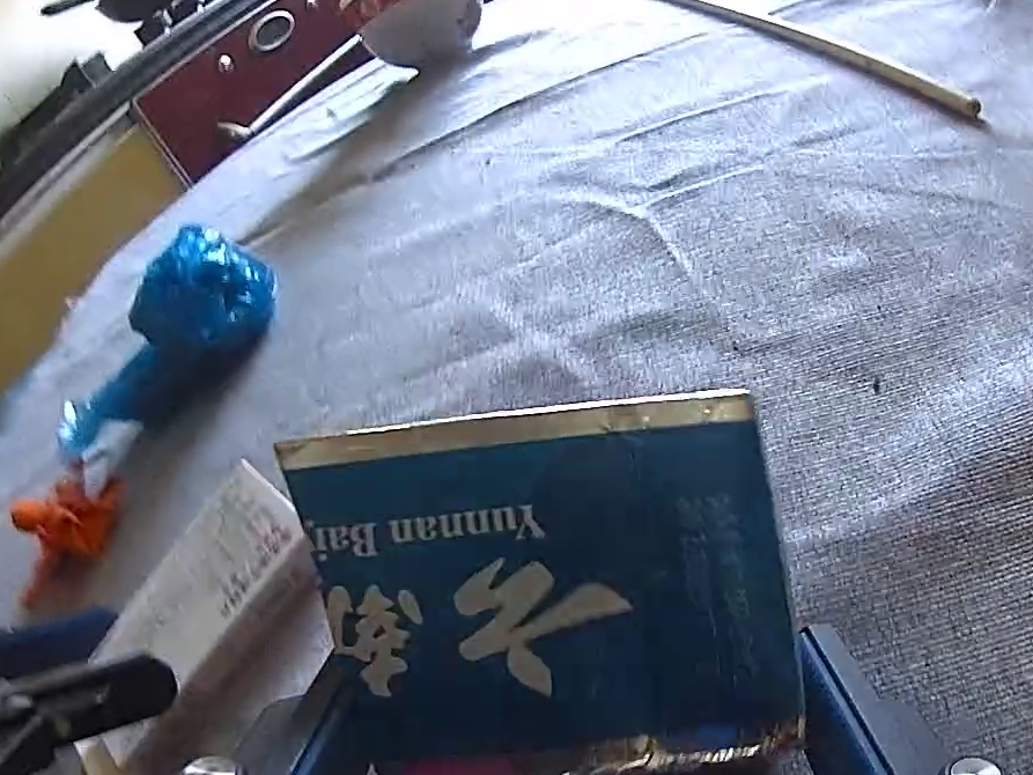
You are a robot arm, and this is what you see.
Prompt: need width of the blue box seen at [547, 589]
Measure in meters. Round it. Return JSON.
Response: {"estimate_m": 0.07}

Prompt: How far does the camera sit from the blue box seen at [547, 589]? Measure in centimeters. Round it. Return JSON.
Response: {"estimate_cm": 9}

